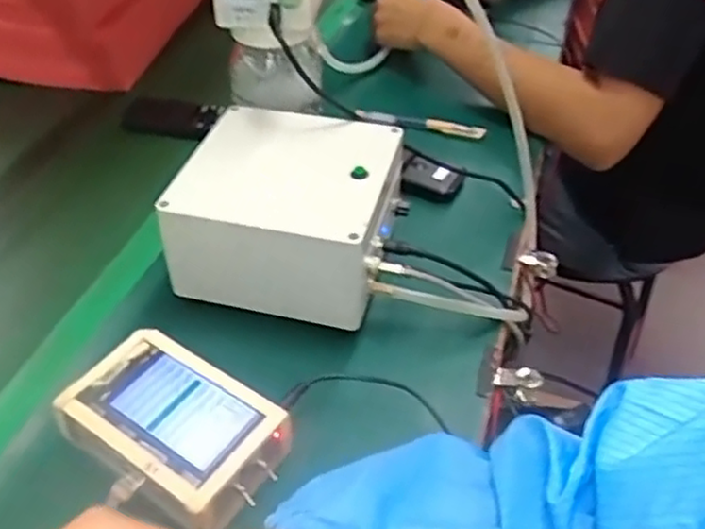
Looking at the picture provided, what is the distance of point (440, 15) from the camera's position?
83.3cm

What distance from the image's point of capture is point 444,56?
2.727 feet

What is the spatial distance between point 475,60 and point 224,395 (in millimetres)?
507

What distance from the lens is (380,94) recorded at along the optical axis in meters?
0.83

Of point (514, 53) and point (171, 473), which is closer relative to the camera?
point (171, 473)

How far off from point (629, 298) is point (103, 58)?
0.96 m

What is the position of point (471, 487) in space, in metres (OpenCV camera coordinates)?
(0.068, 0.129, 0.409)

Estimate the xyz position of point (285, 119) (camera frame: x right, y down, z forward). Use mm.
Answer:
(-58, -125, 599)

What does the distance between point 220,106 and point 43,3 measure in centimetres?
22.9

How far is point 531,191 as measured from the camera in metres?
0.67

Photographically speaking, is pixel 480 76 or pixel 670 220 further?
pixel 670 220

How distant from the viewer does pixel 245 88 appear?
2.092ft

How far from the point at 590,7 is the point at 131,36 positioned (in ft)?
2.73

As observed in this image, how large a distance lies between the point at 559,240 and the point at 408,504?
72.2cm

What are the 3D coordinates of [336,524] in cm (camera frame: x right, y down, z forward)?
(-0.8, 13.4, 36.1)

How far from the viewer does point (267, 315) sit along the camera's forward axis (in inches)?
21.95

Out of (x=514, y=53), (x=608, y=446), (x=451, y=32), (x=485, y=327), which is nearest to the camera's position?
(x=608, y=446)

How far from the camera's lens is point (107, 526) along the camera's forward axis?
0.33 m

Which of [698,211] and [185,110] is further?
[698,211]

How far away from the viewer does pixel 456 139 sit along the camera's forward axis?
2.574 feet

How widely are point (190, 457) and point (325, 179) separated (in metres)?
0.23

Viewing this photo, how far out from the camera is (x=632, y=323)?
131.7 centimetres

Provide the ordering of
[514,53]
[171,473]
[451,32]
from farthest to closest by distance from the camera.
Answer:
[451,32] > [514,53] > [171,473]
